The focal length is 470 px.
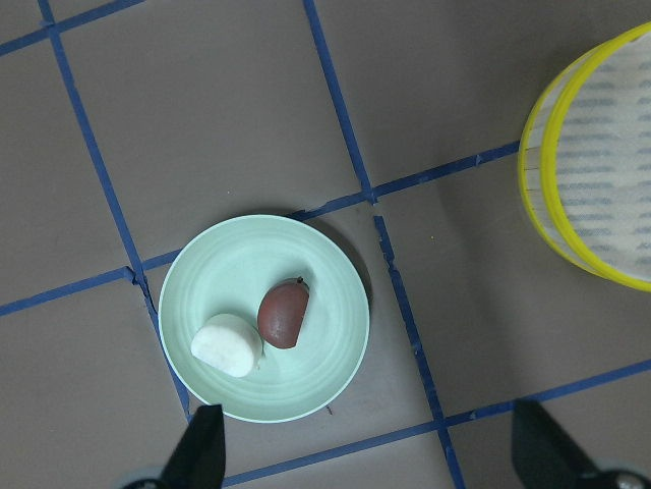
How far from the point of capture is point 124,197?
0.47 metres

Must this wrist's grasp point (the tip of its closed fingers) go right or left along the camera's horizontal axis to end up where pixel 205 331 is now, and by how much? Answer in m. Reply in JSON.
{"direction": "left", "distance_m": 0.127}

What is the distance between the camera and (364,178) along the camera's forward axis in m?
0.45

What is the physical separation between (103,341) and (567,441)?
18.58 inches

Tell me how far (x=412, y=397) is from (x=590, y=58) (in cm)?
34.1

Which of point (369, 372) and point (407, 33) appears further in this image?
point (369, 372)

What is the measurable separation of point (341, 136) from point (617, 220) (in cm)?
25.7

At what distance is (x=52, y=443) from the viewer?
0.50m

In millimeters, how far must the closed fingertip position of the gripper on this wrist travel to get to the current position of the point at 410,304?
314

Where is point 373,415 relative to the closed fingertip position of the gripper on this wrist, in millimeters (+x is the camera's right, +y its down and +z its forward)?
(34, 114, 320)

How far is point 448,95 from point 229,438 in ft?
1.33

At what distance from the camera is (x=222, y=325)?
44.6 centimetres

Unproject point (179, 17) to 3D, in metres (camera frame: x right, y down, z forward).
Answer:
(-0.141, -0.217, 0.448)

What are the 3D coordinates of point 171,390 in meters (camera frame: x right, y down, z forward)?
(-0.163, 0.150, 0.489)

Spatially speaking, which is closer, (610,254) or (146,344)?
(610,254)

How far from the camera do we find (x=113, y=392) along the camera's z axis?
0.49 m

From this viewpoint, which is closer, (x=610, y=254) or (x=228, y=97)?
(x=610, y=254)

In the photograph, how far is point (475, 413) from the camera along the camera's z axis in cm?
47.4

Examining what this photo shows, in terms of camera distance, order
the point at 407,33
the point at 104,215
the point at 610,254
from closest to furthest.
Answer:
the point at 610,254 < the point at 407,33 < the point at 104,215

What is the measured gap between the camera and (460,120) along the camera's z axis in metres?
0.44

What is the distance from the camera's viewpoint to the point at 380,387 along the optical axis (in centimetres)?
47.7

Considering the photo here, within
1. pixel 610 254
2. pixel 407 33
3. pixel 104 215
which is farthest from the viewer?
pixel 104 215

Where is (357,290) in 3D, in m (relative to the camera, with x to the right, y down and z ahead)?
(0.028, 0.042, 0.447)

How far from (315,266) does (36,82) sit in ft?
1.08

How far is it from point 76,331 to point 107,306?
0.04 m

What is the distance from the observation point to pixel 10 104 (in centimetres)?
46.5

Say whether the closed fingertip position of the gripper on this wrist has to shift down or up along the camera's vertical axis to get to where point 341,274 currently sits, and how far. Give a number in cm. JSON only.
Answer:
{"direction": "up", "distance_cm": 3.1}
